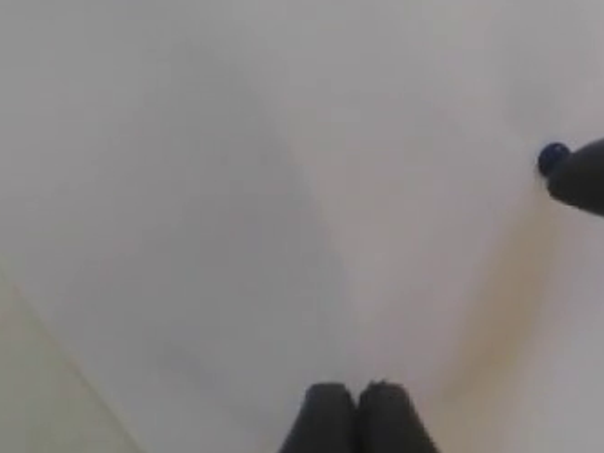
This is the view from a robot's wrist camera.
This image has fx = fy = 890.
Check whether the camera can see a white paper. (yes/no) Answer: Yes
